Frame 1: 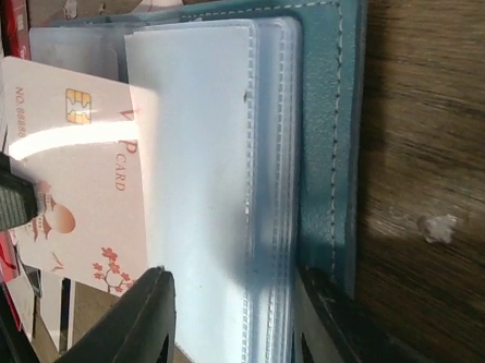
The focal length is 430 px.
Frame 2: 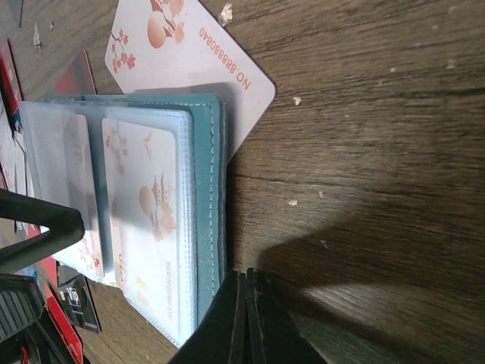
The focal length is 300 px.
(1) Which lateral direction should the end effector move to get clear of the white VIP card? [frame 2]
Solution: Right
